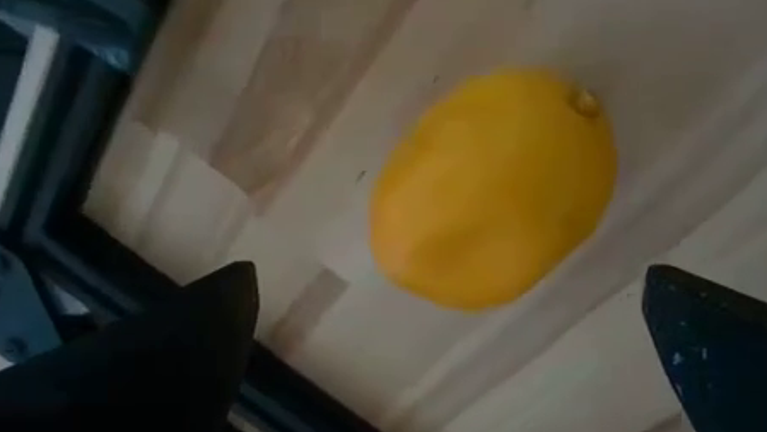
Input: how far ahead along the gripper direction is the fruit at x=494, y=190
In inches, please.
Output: 0.9
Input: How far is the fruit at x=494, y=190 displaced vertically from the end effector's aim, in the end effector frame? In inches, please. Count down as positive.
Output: -0.5
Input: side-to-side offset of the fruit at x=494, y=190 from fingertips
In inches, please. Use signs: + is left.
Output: -0.3
